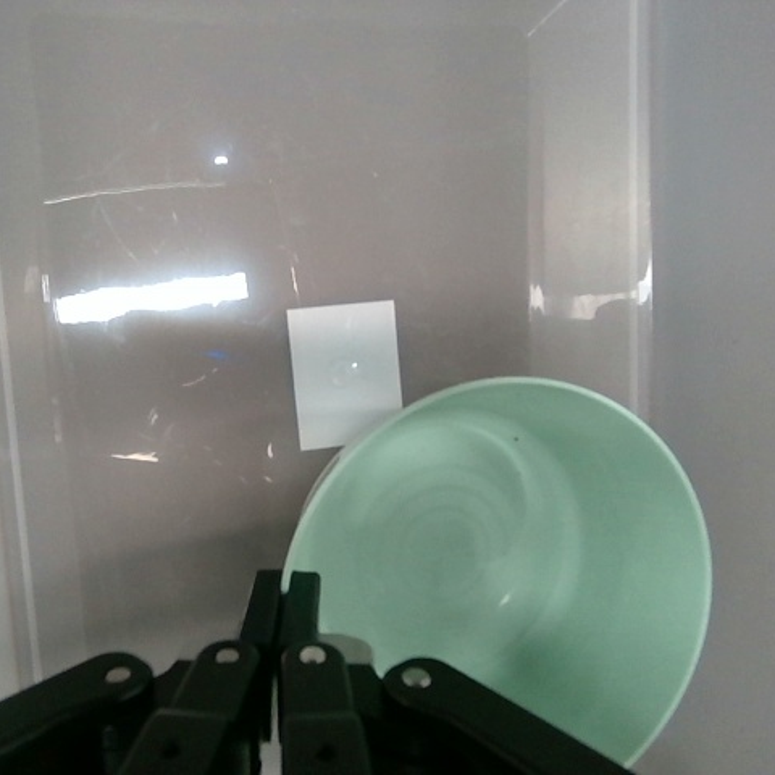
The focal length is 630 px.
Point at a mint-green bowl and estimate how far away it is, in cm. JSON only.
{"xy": [511, 533], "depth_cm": 20.5}
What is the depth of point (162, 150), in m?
0.193
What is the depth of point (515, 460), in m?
0.200
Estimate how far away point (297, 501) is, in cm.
20.8
